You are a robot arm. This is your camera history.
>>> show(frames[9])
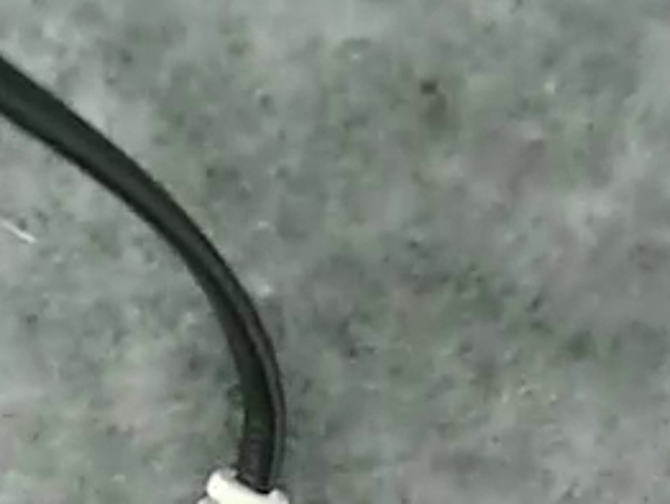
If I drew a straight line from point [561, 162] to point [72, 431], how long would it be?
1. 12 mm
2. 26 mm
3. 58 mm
3. 58 mm
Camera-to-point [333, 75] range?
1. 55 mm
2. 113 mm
2. 113 mm
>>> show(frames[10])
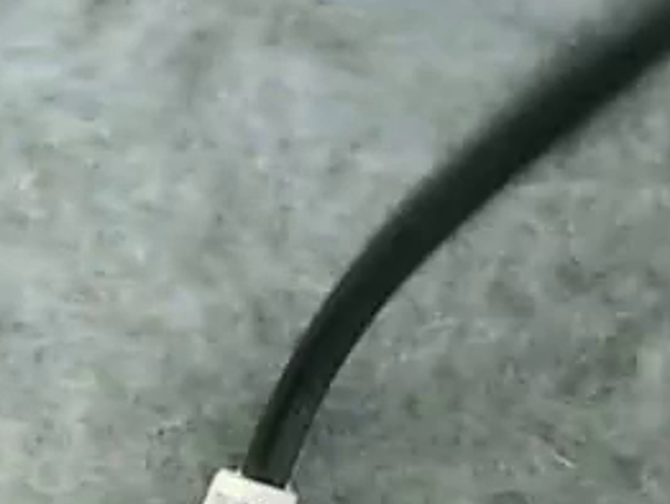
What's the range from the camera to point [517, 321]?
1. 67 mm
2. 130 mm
2. 130 mm
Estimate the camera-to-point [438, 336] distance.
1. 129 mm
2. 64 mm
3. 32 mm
1. 129 mm
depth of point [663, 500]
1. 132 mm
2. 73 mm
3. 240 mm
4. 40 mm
1. 132 mm
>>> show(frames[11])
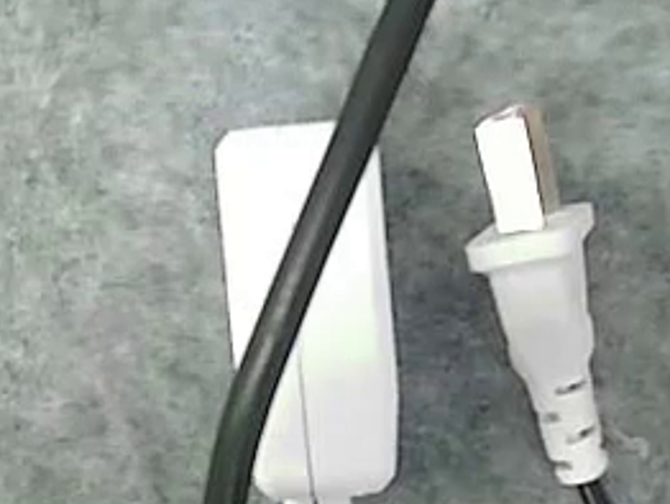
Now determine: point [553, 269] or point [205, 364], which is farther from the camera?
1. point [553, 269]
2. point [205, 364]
2. point [205, 364]
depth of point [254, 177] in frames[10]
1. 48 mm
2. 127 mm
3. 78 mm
2. 127 mm
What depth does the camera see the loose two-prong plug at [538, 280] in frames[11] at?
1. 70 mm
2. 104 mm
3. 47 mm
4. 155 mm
4. 155 mm
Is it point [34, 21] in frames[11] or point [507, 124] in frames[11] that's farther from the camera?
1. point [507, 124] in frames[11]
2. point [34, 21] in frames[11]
2. point [34, 21] in frames[11]
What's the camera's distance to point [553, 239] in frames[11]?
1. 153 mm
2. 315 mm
1. 153 mm
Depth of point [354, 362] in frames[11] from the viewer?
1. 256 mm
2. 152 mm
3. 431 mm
2. 152 mm
